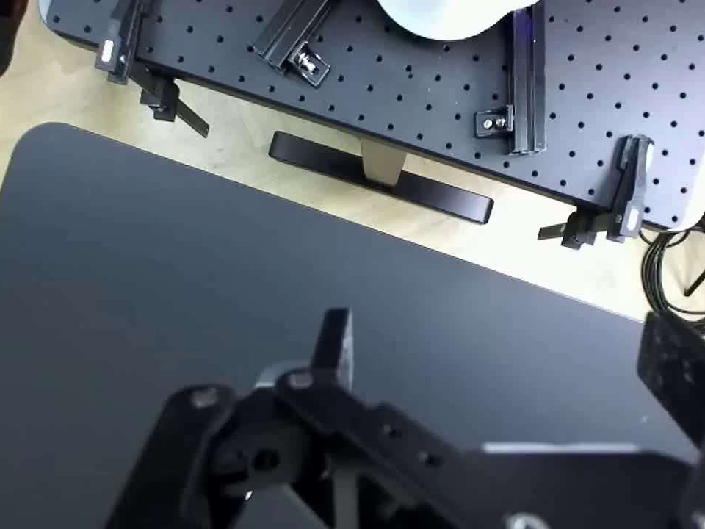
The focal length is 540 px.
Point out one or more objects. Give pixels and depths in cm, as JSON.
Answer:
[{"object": "perforated board", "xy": [411, 95], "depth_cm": 53.2}]

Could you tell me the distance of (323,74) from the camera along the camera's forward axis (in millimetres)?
537

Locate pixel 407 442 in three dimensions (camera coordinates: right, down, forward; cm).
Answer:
(0.9, 3.0, 8.9)

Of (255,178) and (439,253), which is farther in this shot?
(255,178)

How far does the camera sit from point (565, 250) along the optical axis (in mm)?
1451

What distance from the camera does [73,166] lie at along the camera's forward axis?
70.4cm

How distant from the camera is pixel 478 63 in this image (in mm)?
527

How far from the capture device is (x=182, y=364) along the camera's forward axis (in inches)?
27.65

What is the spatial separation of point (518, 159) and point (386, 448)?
483 millimetres

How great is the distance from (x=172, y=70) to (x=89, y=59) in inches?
44.93

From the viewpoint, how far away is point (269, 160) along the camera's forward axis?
149.1cm

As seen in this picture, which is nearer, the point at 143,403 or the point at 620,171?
the point at 620,171

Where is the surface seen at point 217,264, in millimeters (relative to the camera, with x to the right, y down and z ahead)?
(-168, 0, 698)

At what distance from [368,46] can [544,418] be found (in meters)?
0.500

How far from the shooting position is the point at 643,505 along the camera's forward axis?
8.0cm

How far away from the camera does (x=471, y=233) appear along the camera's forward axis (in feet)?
4.802

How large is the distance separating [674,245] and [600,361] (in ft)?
3.158

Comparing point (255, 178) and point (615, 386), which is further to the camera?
point (255, 178)
